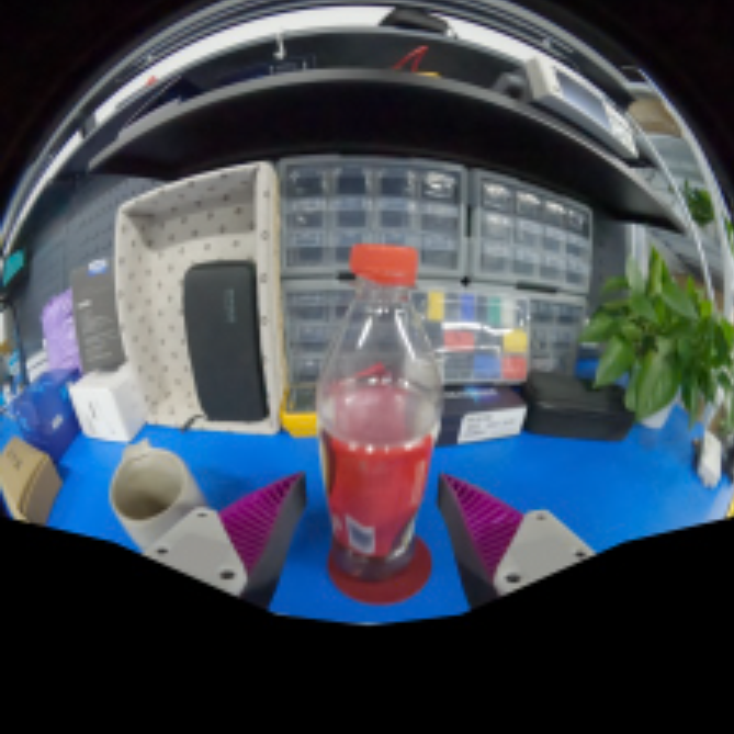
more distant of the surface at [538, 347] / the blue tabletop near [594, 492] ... The surface at [538, 347]
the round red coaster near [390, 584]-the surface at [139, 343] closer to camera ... The round red coaster near [390, 584]
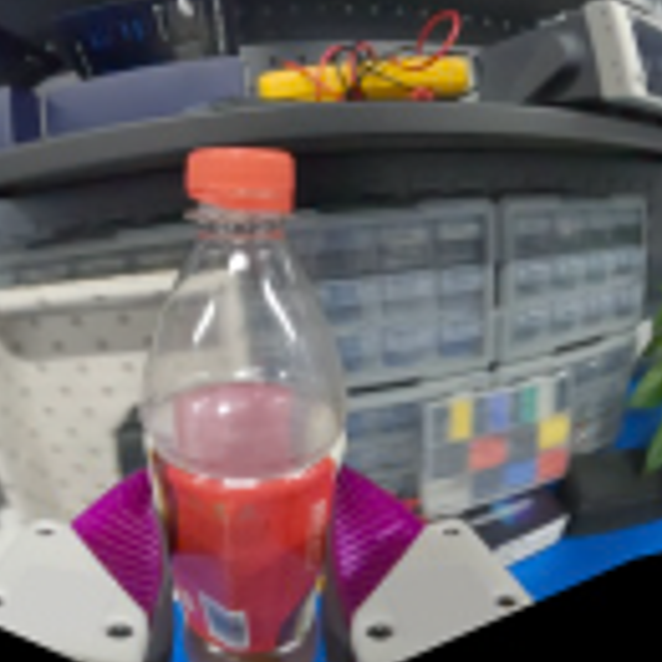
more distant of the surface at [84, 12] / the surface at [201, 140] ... The surface at [84, 12]
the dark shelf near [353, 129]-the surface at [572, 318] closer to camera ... The dark shelf near [353, 129]
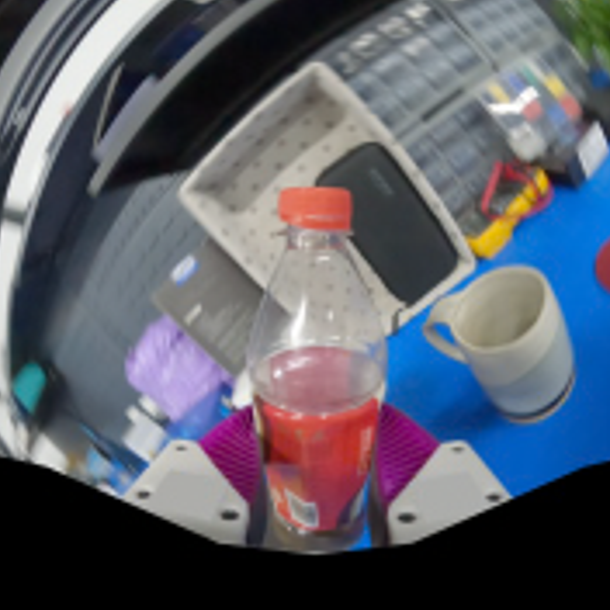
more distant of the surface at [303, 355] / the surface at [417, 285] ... The surface at [417, 285]
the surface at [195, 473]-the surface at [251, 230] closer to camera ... The surface at [195, 473]
